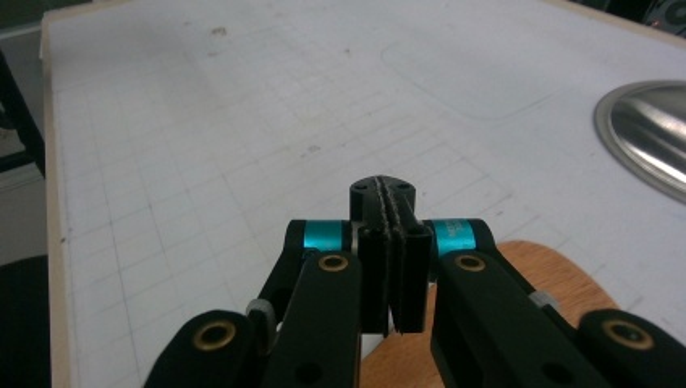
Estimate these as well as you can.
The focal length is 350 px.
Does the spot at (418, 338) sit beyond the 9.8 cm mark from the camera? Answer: Yes.
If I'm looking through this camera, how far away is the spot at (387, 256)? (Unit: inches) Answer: Roughly 2.9 in.
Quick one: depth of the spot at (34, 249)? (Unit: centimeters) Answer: Roughly 91.6 cm.
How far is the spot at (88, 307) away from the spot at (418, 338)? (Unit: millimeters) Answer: Roughly 164 mm.
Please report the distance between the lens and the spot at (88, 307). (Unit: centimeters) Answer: Roughly 17.8 cm.
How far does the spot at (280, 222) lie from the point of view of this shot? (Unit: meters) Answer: Roughly 0.208 m.
